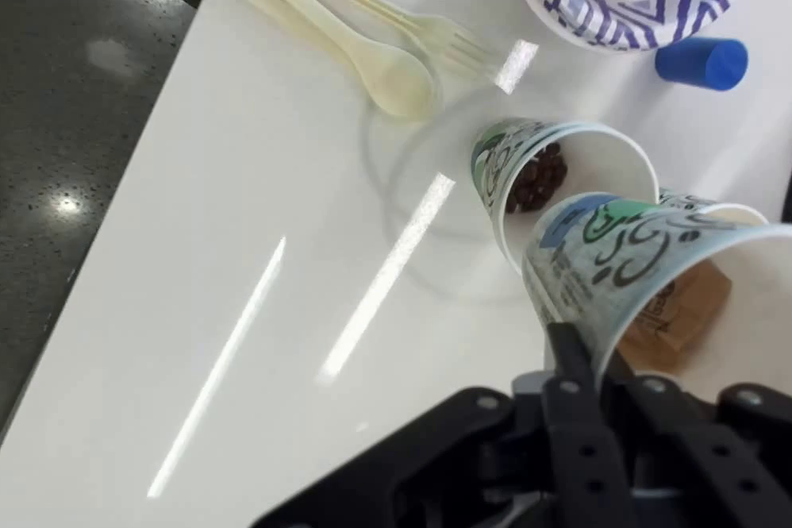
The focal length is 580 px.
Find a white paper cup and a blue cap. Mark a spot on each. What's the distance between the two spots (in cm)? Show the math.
White paper cup: pixel (645, 262), depth ≈ 14.9 cm
Blue cap: pixel (702, 63), depth ≈ 34.9 cm
Offset in the image plane ≈ 15.9 cm
Depth offset = 34.9 - 14.9 = 20.0 cm
Total distance = √(offset in the image plane² + depth offset²) = √(15.9² + 20.0²) = 25.6 cm
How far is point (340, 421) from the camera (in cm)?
46.1
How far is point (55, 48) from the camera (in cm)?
102.1
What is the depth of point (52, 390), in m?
0.397
